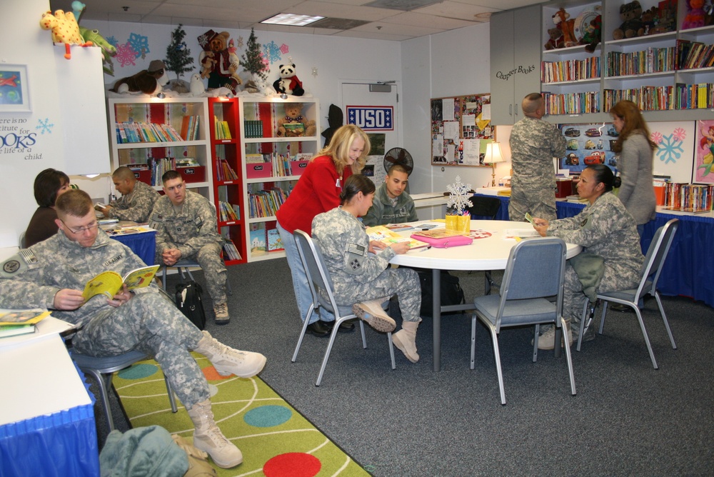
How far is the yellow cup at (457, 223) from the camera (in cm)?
375.6
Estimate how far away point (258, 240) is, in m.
6.89
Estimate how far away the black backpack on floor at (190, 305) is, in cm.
425.0
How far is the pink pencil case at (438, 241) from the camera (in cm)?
342.6
